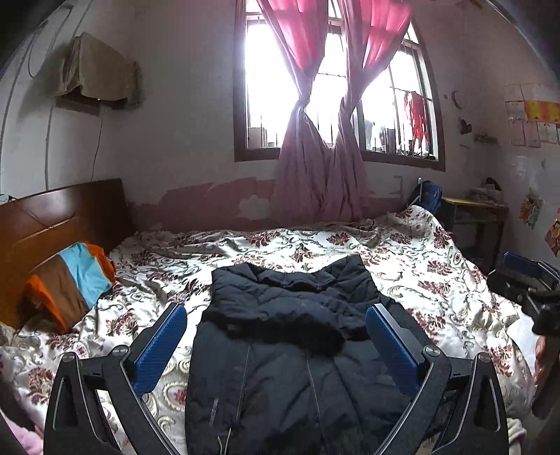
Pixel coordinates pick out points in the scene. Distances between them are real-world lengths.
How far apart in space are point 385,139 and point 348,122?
37.1 centimetres

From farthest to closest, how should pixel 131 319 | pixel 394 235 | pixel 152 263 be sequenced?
1. pixel 394 235
2. pixel 152 263
3. pixel 131 319

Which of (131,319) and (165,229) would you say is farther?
(165,229)

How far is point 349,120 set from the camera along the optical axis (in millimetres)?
1390

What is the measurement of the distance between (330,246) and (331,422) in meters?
0.957

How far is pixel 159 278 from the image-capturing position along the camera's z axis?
855 mm

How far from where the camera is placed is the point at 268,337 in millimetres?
437

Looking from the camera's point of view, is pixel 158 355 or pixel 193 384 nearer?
pixel 158 355

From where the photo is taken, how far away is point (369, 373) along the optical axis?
1.042 feet

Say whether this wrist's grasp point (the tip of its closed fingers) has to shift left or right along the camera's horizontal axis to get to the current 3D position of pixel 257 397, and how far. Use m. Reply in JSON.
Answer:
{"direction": "left", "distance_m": 0.032}

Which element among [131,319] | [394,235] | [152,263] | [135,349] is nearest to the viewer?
[135,349]

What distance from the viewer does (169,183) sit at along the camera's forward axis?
1.403 metres

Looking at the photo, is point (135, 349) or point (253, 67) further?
point (253, 67)

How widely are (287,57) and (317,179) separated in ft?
3.405

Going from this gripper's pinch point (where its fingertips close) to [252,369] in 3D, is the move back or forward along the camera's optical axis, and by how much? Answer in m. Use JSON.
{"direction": "forward", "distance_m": 0.219}

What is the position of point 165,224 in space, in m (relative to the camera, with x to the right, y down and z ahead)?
(-0.861, -0.142, 1.494)

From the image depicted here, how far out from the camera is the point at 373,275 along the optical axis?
69.1cm

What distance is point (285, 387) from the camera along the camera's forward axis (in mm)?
307

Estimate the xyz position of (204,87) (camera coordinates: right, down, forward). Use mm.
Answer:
(-531, -1144, 1218)

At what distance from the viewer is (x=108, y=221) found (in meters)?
1.096

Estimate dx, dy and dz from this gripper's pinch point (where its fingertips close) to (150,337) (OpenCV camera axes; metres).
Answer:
(-0.056, 0.007, -0.054)

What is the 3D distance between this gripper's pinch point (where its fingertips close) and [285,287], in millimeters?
528

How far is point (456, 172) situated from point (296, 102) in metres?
1.650

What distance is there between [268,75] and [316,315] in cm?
170.3

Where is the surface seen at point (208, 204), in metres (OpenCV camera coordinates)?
(-0.489, -0.276, 1.475)

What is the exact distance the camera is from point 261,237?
120.9 centimetres

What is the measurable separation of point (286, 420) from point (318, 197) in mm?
1439
